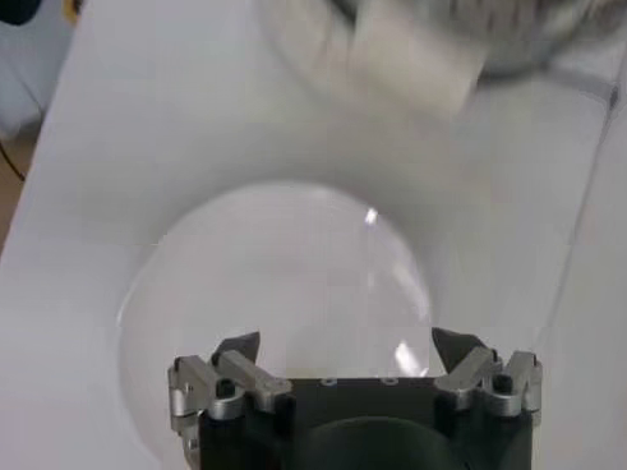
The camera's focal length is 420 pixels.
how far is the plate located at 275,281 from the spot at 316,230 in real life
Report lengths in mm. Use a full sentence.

From the spot at 316,230 to the plate located at 275,281 it is 66 millimeters.

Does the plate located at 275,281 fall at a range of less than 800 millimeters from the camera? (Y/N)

Y

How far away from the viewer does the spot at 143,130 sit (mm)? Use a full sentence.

Looking through the camera, the spot at 143,130 is about 396 millimeters away.

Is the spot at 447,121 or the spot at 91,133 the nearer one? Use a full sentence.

Out of the spot at 447,121 and the spot at 91,133, closest to the camera is the spot at 91,133.

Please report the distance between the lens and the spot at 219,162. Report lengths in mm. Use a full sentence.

From the lens, the spot at 219,162 is about 412 millimeters away.

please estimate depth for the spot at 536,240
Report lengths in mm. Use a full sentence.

Seen from the camera, the spot at 536,240 lies at a depth of 501 millimeters.

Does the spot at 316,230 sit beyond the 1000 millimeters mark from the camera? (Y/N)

N

